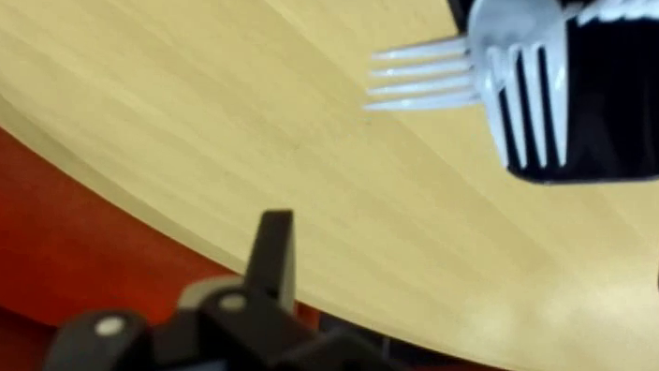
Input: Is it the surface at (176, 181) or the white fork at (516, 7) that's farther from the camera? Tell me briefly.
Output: It's the surface at (176, 181).
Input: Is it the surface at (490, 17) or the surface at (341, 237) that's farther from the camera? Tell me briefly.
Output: It's the surface at (341, 237).
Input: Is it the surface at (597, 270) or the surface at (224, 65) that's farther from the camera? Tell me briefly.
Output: It's the surface at (597, 270).
